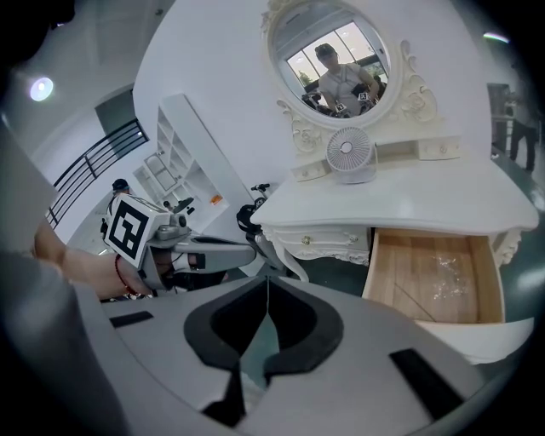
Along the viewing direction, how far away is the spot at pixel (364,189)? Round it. 34 centimetres
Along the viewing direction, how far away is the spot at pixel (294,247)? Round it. 55 centimetres
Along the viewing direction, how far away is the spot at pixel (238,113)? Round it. 70 centimetres
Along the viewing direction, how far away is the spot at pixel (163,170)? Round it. 145 centimetres
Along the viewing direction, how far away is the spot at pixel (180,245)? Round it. 13 centimetres
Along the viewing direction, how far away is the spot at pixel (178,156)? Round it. 124 centimetres
